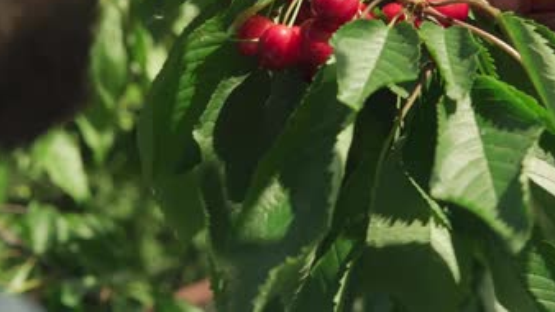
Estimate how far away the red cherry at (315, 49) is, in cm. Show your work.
Endpoints: (313, 20), (313, 72)
Actual span ≈ 2.6 cm
Apparent span = 72 - 20 = 52 px
Focal length ≈ 2450 px
Depth = focal length * actual span / apparent span = 2450 * 2.6 / 52 = 122.5 cm
